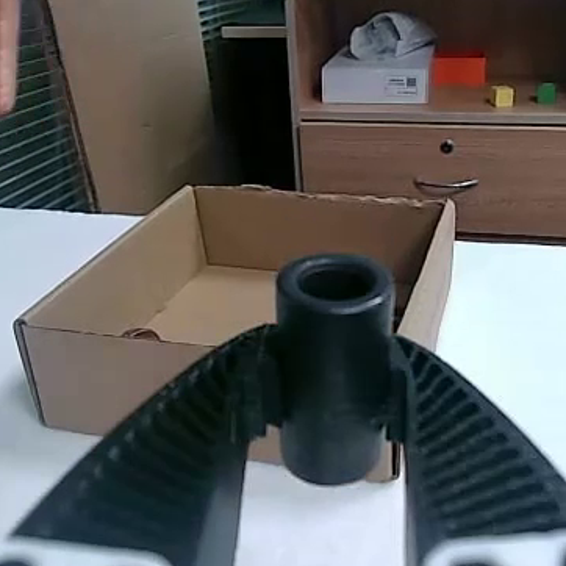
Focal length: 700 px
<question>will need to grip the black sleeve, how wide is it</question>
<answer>2.0 cm.</answer>
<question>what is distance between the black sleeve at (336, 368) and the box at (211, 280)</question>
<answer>31.0 cm.</answer>
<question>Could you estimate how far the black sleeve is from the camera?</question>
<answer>11.3 cm.</answer>
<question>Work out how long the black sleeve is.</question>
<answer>4.1 cm.</answer>
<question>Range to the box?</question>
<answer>41.2 cm.</answer>
